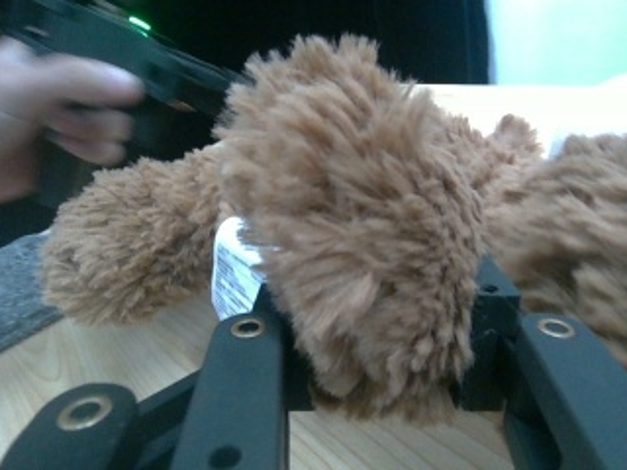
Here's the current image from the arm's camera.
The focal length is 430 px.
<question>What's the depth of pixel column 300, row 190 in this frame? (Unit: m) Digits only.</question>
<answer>0.073</answer>
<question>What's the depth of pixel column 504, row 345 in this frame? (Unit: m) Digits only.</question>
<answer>0.073</answer>
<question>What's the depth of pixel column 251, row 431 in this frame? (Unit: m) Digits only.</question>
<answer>0.052</answer>
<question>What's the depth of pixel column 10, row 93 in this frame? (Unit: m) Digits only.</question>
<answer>0.201</answer>
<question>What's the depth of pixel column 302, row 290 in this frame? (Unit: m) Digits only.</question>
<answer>0.072</answer>
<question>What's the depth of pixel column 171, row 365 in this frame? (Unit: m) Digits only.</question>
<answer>0.246</answer>
